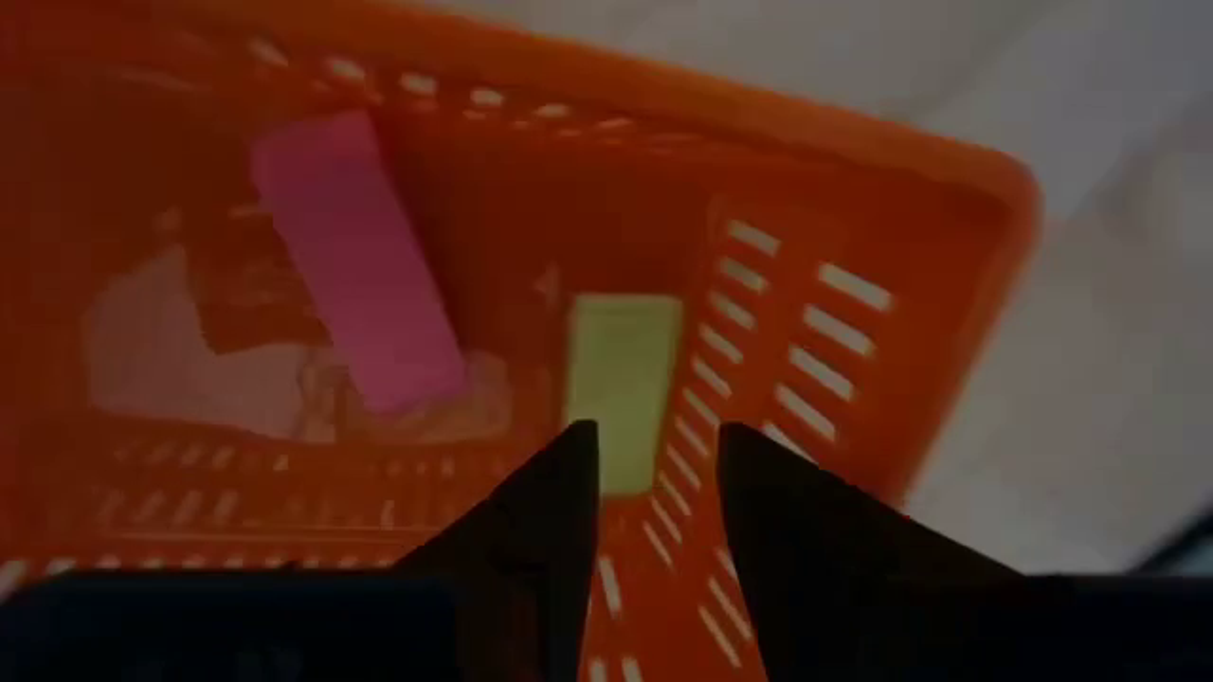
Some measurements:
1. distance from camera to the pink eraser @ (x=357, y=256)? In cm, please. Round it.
I'd estimate 11 cm.
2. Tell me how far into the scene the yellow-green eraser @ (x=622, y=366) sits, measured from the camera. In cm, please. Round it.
That's 13 cm.
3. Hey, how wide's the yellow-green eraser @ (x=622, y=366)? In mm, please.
22 mm or so.
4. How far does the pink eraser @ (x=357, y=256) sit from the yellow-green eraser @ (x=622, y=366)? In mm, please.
The distance is about 55 mm.
